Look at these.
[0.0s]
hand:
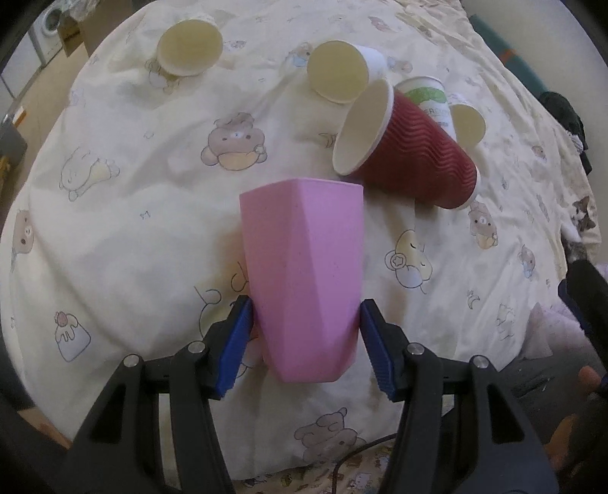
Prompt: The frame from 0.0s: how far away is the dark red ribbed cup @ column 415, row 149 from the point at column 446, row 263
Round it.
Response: 12 centimetres

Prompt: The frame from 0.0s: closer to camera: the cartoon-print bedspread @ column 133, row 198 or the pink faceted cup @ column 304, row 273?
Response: the pink faceted cup

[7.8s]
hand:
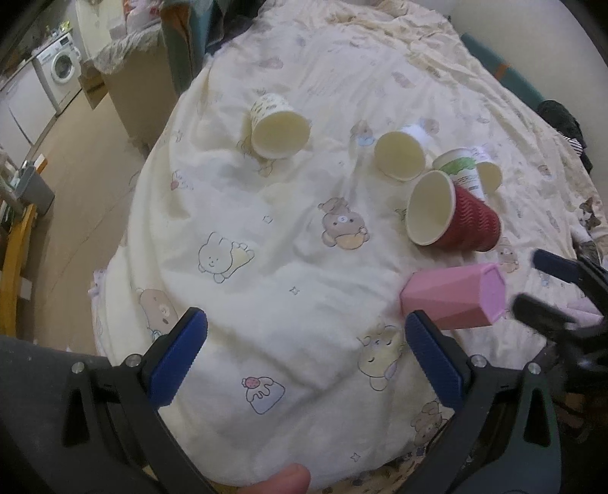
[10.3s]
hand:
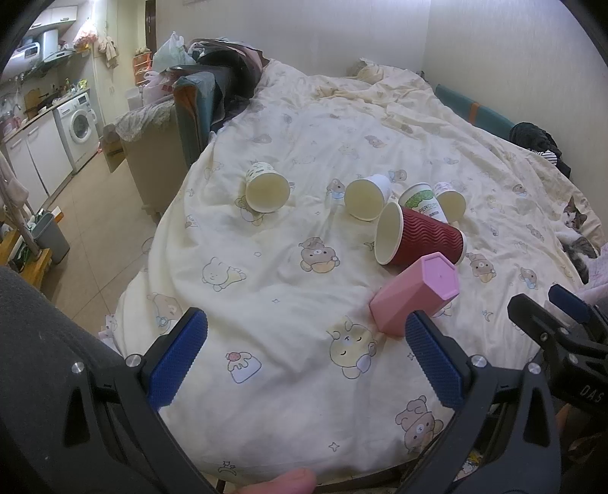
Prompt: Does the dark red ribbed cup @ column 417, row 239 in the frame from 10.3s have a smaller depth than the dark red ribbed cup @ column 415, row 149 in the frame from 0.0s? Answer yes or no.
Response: no

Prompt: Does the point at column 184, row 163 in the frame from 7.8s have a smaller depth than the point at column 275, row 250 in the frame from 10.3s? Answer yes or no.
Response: yes

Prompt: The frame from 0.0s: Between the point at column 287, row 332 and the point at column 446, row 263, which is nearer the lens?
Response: the point at column 287, row 332

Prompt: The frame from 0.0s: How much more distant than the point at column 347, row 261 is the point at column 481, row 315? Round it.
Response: 8 centimetres

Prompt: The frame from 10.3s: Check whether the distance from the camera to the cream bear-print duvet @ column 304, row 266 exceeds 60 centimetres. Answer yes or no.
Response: no

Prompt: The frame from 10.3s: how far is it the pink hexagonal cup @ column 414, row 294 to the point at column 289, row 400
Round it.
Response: 14 centimetres

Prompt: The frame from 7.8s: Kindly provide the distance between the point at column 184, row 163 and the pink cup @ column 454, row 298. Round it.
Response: 28 centimetres

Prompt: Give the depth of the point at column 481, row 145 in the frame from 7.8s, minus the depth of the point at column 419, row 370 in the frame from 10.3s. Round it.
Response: 17 centimetres

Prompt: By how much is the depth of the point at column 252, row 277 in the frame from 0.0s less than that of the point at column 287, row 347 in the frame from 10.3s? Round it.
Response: 8 centimetres

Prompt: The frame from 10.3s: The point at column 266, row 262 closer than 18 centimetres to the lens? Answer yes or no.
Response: no

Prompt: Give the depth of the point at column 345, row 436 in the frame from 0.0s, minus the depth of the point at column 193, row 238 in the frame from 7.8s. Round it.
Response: -5 centimetres

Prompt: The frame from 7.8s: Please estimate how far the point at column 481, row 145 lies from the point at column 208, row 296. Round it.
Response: 57 centimetres

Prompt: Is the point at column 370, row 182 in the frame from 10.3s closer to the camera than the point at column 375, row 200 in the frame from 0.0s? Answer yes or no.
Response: no

